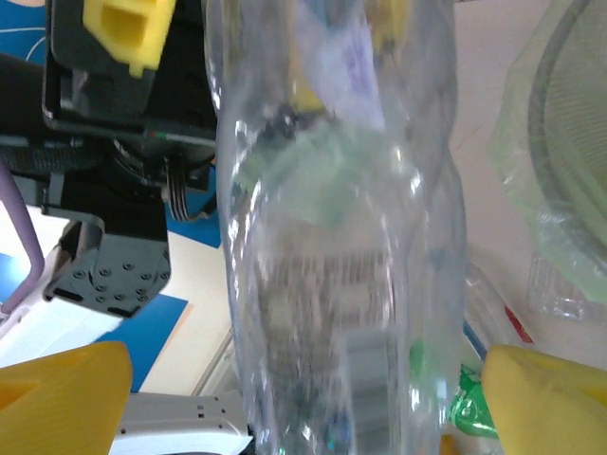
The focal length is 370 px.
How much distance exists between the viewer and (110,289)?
231mm

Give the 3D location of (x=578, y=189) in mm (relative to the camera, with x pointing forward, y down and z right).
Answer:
(183, -19, 137)

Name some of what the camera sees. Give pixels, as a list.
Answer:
- blurred clear bottle [341,284]

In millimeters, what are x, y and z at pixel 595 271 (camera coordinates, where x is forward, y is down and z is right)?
(153, 18, 122)

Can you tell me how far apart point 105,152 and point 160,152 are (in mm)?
41

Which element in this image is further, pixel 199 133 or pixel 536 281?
pixel 536 281

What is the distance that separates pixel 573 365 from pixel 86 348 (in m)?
0.108

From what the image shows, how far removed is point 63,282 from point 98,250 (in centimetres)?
3.4

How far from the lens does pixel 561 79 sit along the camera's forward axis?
8.10 inches

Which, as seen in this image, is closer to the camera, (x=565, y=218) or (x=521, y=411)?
(x=521, y=411)

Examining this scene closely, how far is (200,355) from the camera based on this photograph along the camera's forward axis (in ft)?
2.659

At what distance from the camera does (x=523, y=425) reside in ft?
0.258

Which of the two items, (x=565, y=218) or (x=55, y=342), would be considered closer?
(x=565, y=218)

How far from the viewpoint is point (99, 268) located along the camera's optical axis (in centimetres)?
21.7

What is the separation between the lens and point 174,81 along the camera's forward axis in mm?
132

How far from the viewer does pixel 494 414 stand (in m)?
0.090

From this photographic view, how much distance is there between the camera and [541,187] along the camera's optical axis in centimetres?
17.5
